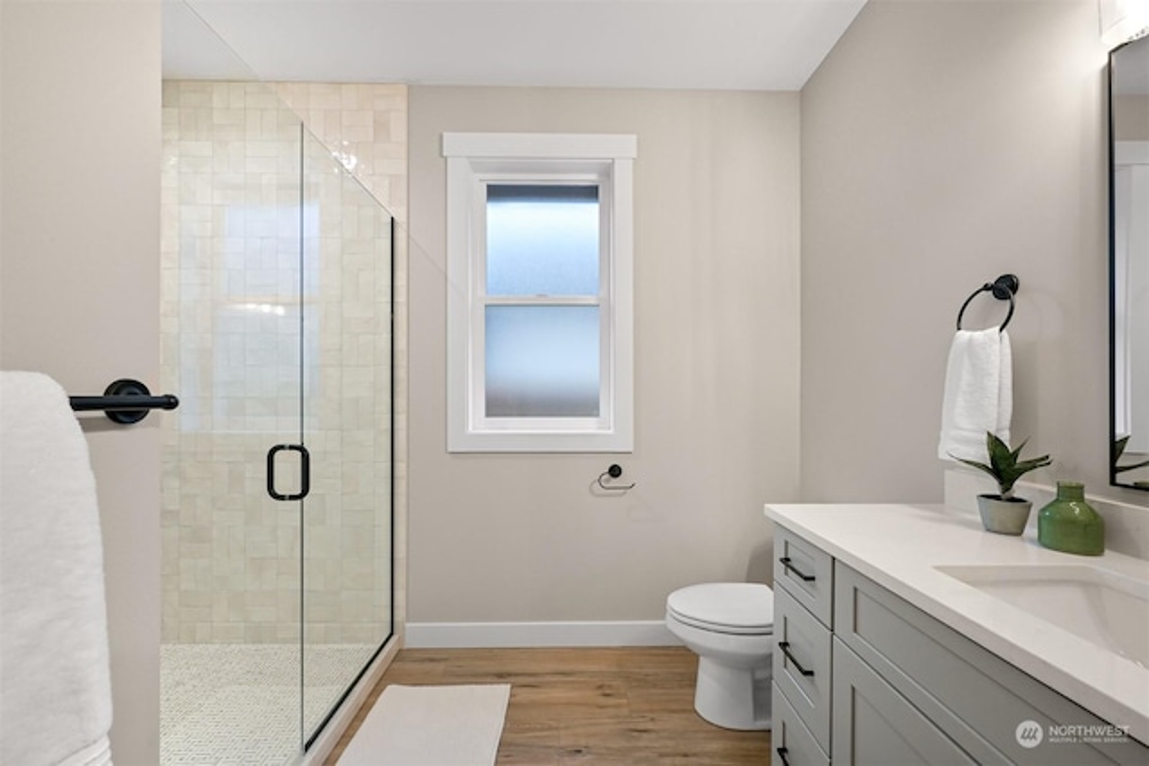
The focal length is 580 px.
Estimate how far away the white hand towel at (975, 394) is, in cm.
138.4
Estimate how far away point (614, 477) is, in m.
2.62
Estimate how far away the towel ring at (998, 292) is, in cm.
141.8
